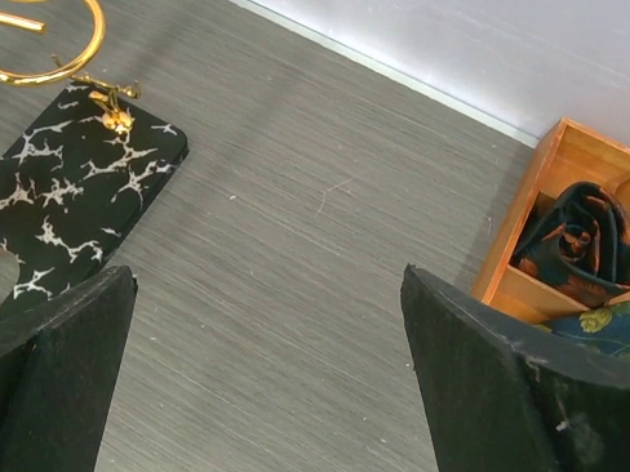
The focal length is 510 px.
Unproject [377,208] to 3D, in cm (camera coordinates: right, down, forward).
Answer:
(5.9, -2.7, 49.0)

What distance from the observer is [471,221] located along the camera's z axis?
1.632 ft

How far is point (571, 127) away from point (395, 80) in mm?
177

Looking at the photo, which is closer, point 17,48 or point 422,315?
point 422,315

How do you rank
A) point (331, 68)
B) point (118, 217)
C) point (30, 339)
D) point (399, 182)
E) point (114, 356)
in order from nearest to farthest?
point (30, 339), point (114, 356), point (118, 217), point (399, 182), point (331, 68)

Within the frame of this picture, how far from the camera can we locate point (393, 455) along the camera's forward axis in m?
0.411

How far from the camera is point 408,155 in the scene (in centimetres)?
51.6

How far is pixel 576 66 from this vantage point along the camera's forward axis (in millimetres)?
470

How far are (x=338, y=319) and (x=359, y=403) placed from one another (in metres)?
0.070

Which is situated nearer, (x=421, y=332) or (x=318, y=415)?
(x=421, y=332)

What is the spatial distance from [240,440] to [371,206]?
23.7 cm

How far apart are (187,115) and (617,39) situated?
15.33 inches

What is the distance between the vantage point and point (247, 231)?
465 millimetres

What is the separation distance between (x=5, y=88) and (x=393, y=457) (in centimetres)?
50.7

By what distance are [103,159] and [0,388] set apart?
41.7 cm

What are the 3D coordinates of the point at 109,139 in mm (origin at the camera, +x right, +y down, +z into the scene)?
(-195, -91, 462)

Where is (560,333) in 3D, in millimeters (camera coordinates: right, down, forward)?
(196, 78, 423)

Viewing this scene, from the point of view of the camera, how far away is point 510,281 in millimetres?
441

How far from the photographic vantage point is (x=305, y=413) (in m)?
0.414

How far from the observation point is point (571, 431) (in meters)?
0.070

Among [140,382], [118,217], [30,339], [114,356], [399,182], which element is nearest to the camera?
[30,339]

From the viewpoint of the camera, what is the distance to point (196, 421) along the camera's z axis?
0.401 m

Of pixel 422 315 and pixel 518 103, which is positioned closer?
pixel 422 315
